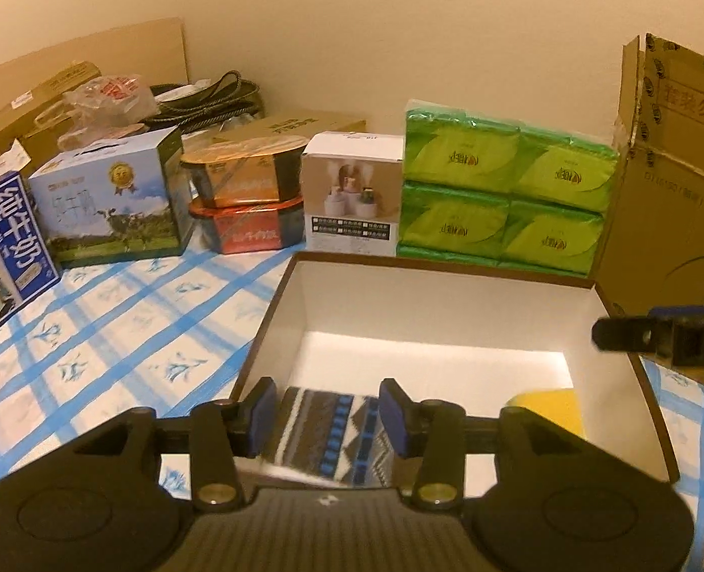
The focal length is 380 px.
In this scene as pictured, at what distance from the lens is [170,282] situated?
1.778 ft

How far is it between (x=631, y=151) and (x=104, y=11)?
5.474 feet

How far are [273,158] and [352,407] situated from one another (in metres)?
0.359

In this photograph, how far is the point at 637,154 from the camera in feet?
1.014

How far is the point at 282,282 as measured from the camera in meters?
0.354

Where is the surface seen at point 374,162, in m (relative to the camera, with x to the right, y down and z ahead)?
(0.029, -0.153, 0.452)

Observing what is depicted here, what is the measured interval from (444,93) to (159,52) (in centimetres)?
116.8

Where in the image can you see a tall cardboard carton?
(678, 190)

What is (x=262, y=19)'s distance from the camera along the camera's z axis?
1.045 meters

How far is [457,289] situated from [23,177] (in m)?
0.693

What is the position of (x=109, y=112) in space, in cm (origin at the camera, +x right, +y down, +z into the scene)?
(-66.0, -48.6, 80.1)

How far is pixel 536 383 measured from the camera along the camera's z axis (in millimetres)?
394

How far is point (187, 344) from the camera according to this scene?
43.8cm

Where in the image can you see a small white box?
(352,201)

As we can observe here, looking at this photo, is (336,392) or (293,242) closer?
(336,392)

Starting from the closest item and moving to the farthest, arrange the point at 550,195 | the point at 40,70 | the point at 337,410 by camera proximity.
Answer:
the point at 337,410 < the point at 550,195 < the point at 40,70

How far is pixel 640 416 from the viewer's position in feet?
0.785

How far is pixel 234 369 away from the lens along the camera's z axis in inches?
16.06

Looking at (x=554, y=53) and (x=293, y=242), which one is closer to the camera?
(x=293, y=242)
